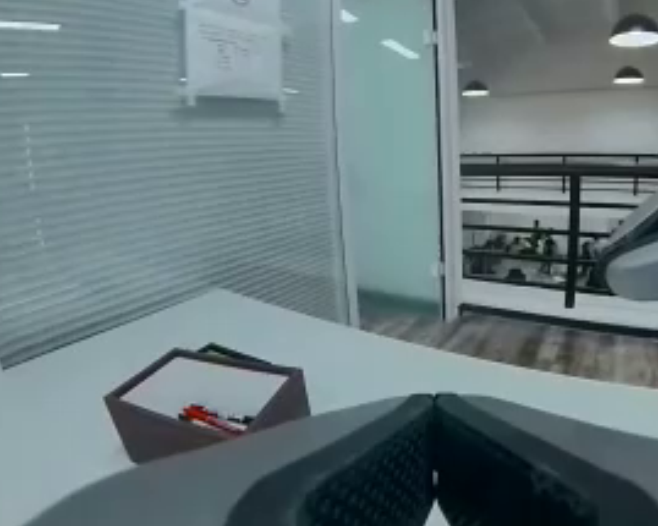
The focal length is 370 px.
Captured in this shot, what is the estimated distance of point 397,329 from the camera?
96.06 inches

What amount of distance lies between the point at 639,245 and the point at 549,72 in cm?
416.8

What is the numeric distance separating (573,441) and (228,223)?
1.05 metres

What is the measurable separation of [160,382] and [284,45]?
1.04m

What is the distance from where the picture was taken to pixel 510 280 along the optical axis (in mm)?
2654

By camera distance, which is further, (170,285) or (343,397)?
(170,285)

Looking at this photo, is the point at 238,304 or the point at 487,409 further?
the point at 238,304

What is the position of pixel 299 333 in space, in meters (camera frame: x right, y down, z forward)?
(-0.058, 0.136, 0.729)

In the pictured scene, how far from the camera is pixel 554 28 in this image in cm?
287.2

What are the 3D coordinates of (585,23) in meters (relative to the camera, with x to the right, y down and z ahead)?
(2.499, -2.458, 2.663)

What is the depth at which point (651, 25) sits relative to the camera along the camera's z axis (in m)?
2.23

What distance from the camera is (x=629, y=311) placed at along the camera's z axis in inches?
74.13

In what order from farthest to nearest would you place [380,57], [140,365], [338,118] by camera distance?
1. [380,57]
2. [338,118]
3. [140,365]

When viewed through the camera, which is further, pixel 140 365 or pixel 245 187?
pixel 245 187

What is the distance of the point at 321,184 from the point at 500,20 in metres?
3.29

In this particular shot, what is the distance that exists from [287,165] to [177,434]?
95.4 cm

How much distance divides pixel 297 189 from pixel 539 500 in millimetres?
1225

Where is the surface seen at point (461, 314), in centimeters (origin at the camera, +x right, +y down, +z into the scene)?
(92.9, 38.7, 253.6)

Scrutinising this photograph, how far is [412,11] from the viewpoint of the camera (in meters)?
1.80

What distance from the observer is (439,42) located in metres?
1.95

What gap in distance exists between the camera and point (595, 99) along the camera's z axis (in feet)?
9.35

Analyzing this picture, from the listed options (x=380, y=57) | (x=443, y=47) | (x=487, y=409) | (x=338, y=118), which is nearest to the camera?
(x=487, y=409)

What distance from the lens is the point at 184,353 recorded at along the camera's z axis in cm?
50.4
